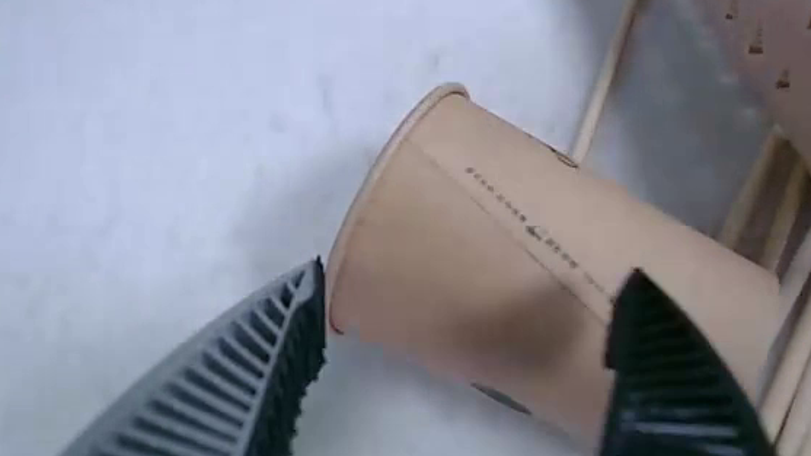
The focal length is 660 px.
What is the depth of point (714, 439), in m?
0.083
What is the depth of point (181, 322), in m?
0.236
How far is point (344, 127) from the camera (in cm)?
26.9
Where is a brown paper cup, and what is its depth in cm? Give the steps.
Location: (484, 257)
Edge pixels: (497, 390), (619, 188)
Apparent size = √((619 - 497)² + (390 - 188)²) = 236 px
Actual size ≈ 5.8 cm
Distance = focal length · actual size / apparent size = 660 · 5.8 / 236 = 16.2 cm
